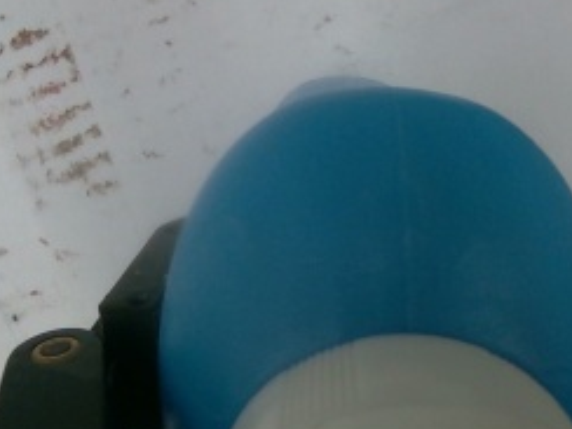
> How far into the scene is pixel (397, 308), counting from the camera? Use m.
0.065 meters
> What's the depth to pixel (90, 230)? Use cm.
22.5 centimeters
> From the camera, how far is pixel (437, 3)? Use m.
0.198 meters
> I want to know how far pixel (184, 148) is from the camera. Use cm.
21.5 centimeters
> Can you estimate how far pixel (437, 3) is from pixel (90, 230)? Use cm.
17.3 centimeters
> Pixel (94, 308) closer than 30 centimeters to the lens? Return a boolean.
True
